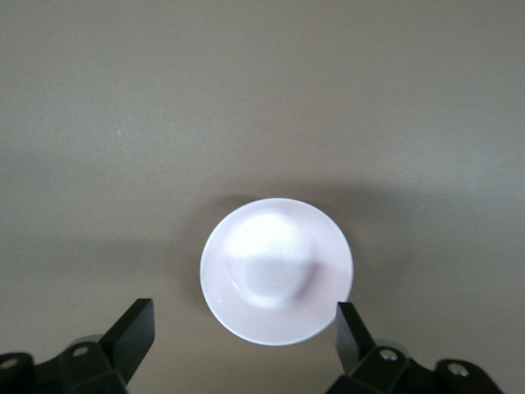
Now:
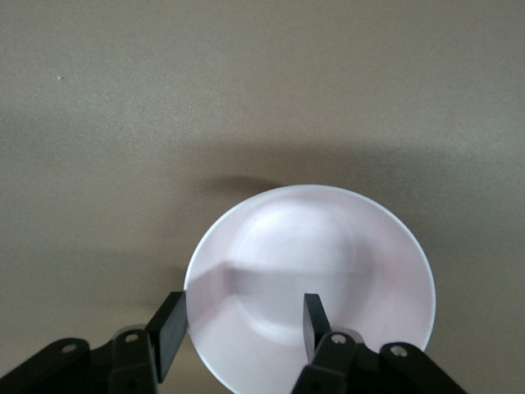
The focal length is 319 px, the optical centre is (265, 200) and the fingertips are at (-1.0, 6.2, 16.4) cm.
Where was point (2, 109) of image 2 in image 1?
[83, 151]
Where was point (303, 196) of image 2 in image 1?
[273, 207]
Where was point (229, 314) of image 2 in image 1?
[225, 286]
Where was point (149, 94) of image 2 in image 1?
[175, 142]
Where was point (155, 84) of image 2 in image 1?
[179, 136]
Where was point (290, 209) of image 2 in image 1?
[266, 216]
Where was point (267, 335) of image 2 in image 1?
[250, 301]
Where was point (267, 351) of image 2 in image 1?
[250, 312]
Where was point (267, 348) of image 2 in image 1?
[250, 310]
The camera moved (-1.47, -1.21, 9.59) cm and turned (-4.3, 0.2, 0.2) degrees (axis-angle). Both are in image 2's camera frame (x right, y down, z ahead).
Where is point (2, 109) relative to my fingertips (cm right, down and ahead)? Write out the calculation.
Same point in image 1: (83, 151)
Lens distortion: small
With the camera's turn undone = (83, 151) rotated by (4.3, -0.2, -0.2) degrees = (79, 127)
Shift in x = 79 − 2 = 77 px
Pixels from centre = 79 − 265 = -186 px
Depth = (focal length × move right − pixels from centre × move ahead) / shift = (319 × (-1.47) − (-186) × 9.59) / 77 = (-468.93 − (-1783.74)) / 77 = 1314.81 / 77 = 17.1 cm
Right of the camera ≈ -14.3 cm
Down from the camera ≈ -4.9 cm
From the fingertips = (right, down, depth) − fingertips = (-14.3, -4.9, 17.1) − (-1.0, 6.2, 16.4) = (-13.3, -11.1, 0.7) cm
Is that point where the fingertips would close? no
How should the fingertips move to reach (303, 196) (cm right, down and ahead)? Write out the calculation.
Same point in image 1: (273, 207)
Lens distortion: small
With the camera's turn undone = (273, 207) rotated by (4.3, -0.2, -0.2) degrees = (272, 183)
Shift in x = 272 − 303 = -31 px
Pixels from centre = 272 − 265 = 7 px
Depth = (focal length × move right − pixels from centre × move ahead) / shift = (319 × (-1.47) − 7 × 9.59) / (-31) = (-468.93 − 67.13) / (-31) = -536.06 / (-31) = 17.3 cm
Right of the camera = (x − centre x) × depth / focal length = (303 − 265) × 17.3 / 319 = 2.1 cm
Down from the camera = (y − centre y) × depth / focal length = (196 − 200) × 17.3 / 319 = -0.2 cm
From the fingertips = (right, down, depth) − fingertips = (2.1, -0.2, 17.3) − (-1.0, 6.2, 16.4) = (3.1, -6.4, 0.9) cm
Is that point where the fingertips would close? no
